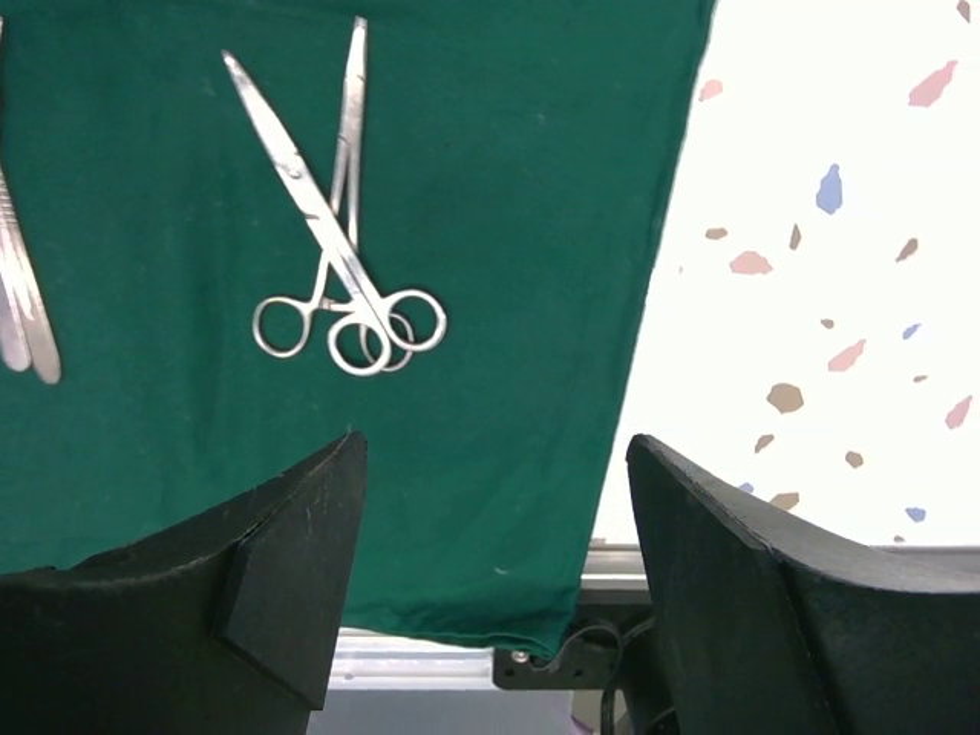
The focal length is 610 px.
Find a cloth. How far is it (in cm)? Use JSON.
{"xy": [525, 126], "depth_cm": 23.9}
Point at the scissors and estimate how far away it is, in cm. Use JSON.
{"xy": [369, 310], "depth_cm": 26.5}
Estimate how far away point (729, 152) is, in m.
0.249
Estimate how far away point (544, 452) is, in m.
0.300
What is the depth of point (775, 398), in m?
0.298
